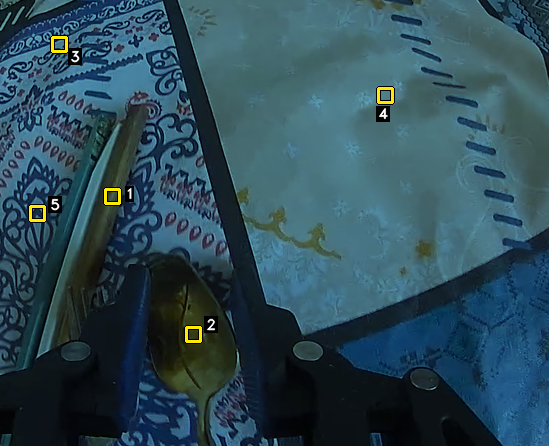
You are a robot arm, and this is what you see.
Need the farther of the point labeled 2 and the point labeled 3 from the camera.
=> The point labeled 3
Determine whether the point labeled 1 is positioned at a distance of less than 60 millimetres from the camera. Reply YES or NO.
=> NO
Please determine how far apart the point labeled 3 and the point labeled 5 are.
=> 94 millimetres
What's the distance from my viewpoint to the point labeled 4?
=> 145 millimetres
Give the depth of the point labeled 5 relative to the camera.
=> 137 millimetres
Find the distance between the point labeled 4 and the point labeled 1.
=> 113 millimetres
